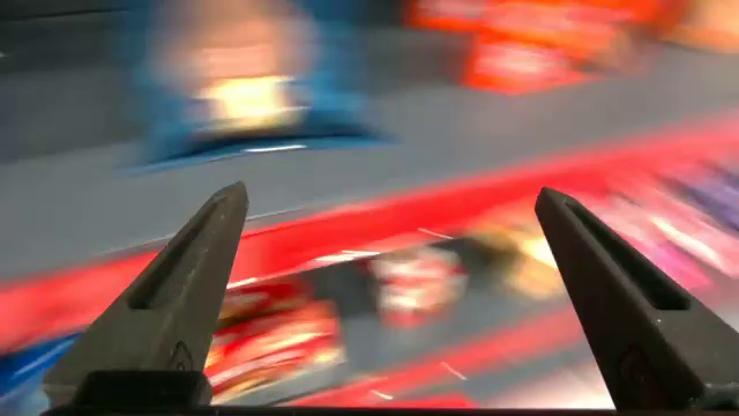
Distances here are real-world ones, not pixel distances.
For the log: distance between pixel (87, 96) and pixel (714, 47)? approximately 71.7 cm
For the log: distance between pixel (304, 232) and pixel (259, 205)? approximately 4.0 cm
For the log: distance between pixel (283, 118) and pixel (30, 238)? approximately 20.0 cm
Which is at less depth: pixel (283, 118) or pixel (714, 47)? pixel (283, 118)
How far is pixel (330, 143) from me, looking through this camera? approximately 33.0 cm
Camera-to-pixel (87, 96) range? approximately 38.8 cm
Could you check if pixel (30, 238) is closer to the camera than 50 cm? yes
